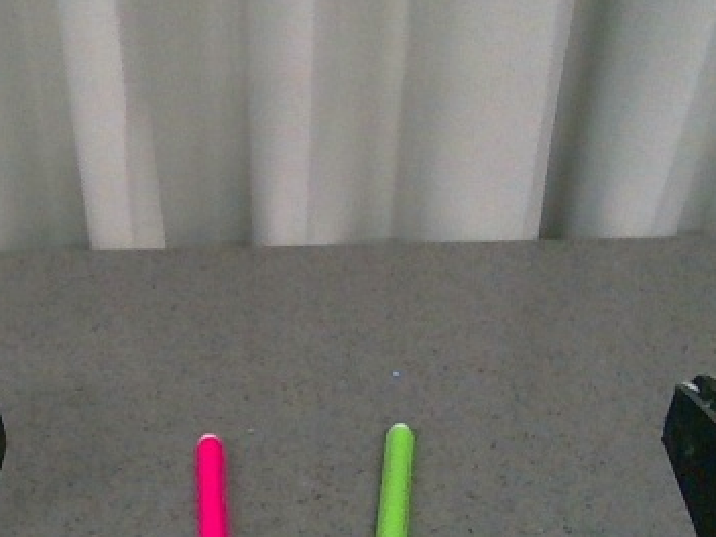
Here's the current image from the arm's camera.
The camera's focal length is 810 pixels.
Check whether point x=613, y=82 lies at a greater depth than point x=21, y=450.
yes
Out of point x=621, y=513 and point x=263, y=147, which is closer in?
point x=621, y=513
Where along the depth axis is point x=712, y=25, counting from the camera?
~60.3cm
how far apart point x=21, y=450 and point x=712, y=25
~55.1cm
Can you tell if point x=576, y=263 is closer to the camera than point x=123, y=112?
no
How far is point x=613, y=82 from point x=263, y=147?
~28.1cm
